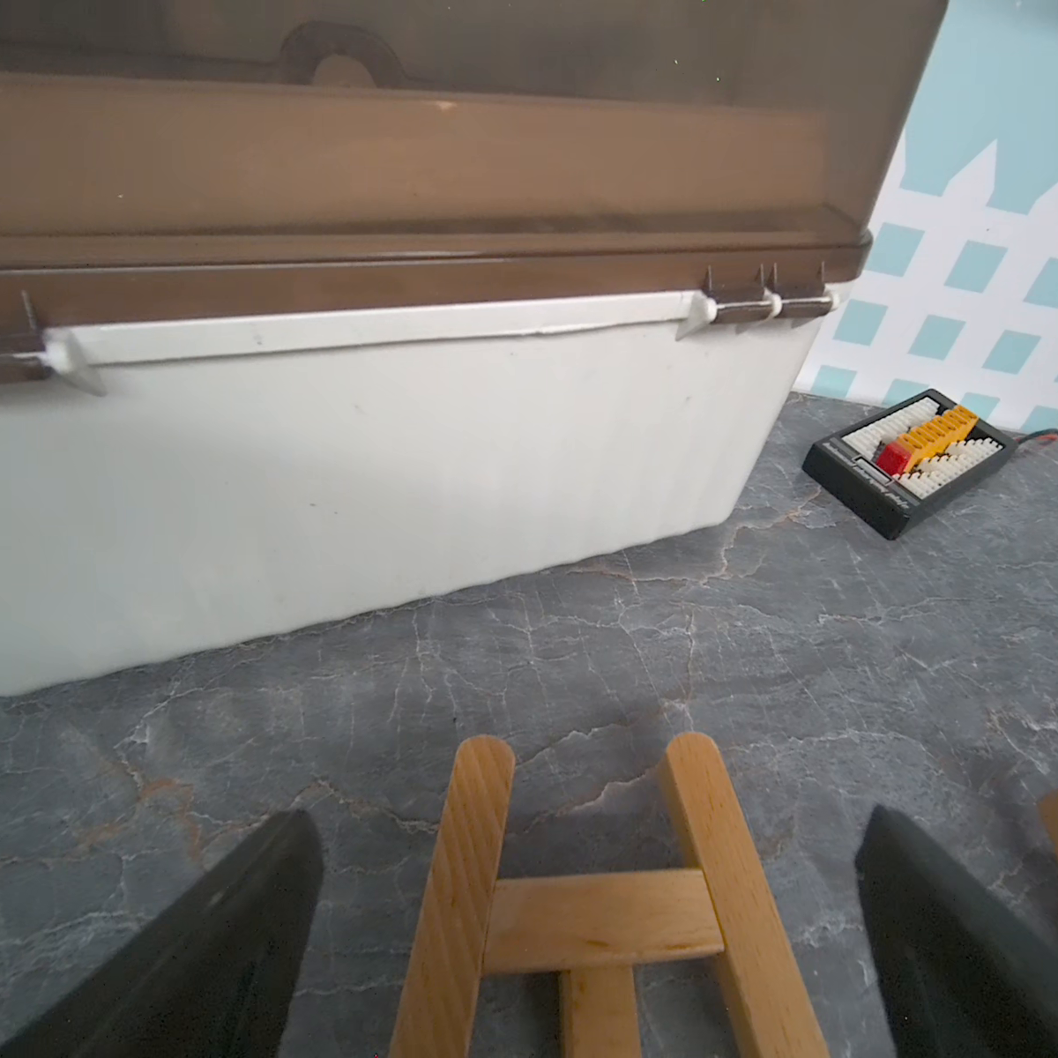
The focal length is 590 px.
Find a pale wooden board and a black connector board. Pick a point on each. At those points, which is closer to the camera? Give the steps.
Pale wooden board: pixel (584, 920), depth ≈ 15.6 cm
Black connector board: pixel (884, 497), depth ≈ 32.3 cm
Comparison: 15.6 < 32.3
Closer: pale wooden board
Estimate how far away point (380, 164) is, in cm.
14.1
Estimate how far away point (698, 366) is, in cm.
21.0
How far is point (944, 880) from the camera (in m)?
0.076
